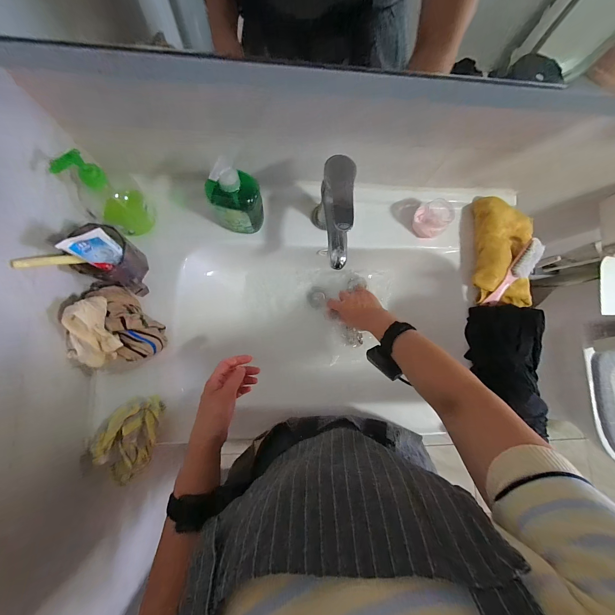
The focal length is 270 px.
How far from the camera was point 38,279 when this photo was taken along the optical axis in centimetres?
35.2

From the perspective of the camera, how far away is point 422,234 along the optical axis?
526mm

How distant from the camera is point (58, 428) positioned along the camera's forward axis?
38.5cm

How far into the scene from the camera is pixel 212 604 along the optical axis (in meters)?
0.17

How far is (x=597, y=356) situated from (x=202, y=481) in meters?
1.29

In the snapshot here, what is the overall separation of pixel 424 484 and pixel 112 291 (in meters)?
0.49

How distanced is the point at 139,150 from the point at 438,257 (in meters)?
0.57

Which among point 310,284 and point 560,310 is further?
point 560,310

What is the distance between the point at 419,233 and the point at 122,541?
0.84 metres

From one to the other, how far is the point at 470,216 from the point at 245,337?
0.54 meters

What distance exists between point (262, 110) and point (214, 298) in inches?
13.67

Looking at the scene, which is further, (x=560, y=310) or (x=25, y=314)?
(x=560, y=310)

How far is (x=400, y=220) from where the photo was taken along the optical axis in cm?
55.9

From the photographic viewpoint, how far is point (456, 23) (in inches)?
15.26

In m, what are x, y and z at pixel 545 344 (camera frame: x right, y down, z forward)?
(0.967, 0.153, 1.103)

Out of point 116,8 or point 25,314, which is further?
point 116,8

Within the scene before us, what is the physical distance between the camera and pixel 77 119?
1.257ft

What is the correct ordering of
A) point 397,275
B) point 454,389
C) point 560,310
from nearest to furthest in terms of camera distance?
point 454,389, point 397,275, point 560,310

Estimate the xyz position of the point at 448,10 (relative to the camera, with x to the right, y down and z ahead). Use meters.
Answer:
(0.200, -0.420, 0.384)

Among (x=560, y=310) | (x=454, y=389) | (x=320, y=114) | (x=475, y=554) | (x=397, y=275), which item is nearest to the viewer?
(x=475, y=554)

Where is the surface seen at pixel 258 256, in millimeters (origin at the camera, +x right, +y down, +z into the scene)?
(-109, -112, 599)

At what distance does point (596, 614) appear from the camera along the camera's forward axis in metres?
0.14

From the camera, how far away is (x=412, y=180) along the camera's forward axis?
0.53 m
